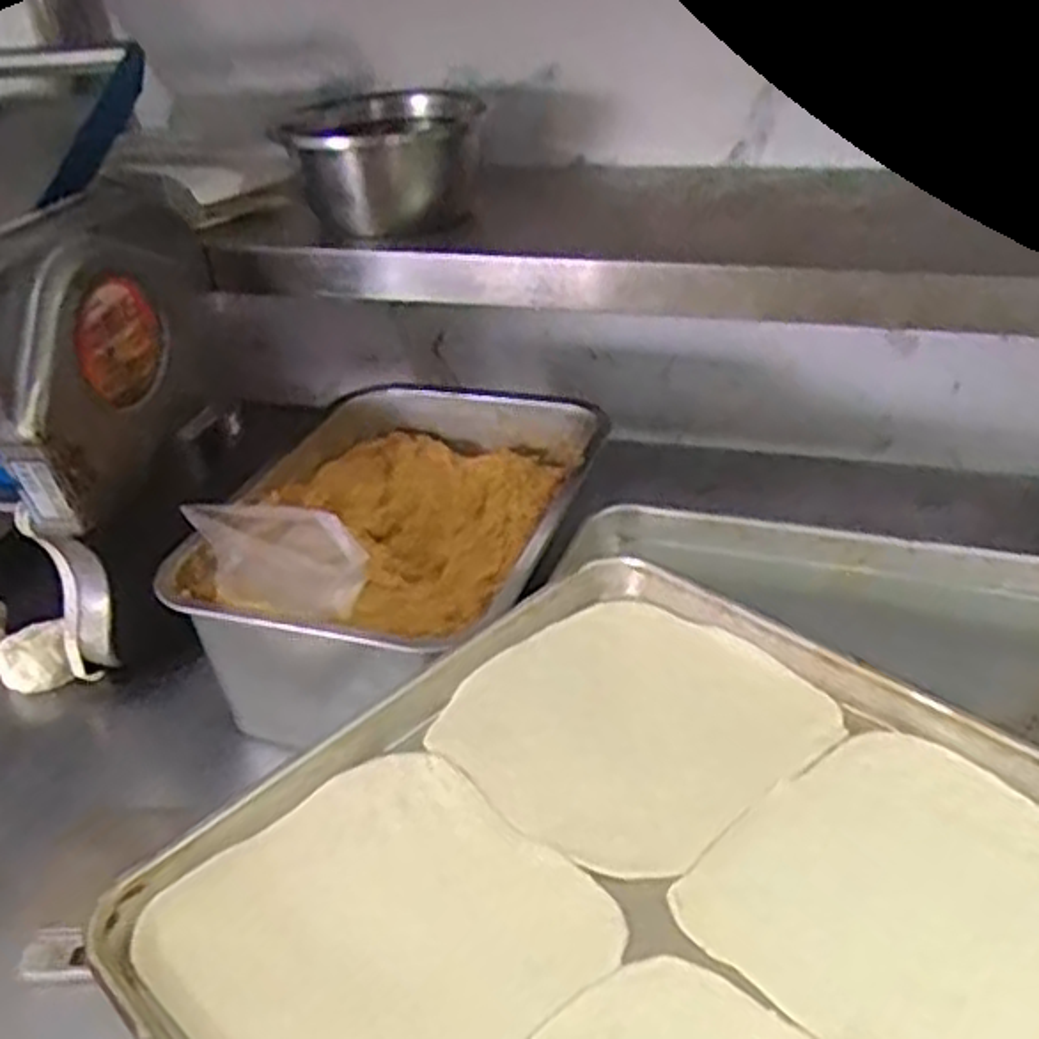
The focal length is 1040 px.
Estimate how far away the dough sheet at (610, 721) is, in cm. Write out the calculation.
Edges: (482, 664), (697, 859)
Actual size ≈ 16.8 cm
Size in the image = sqrt((697 - 482)^2 + (859 - 664)^2) = 290 px
Depth = focal length * actual size / size in the image = 1040 * 16.8 / 290 = 60.2 cm
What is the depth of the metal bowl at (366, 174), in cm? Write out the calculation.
Edges: (272, 135), (480, 135)
Actual size ≈ 19.0 cm
Size in the image = 480 - 272 = 208 px
Depth = focal length * actual size / size in the image = 1040 * 19.0 / 208 = 95.0 cm
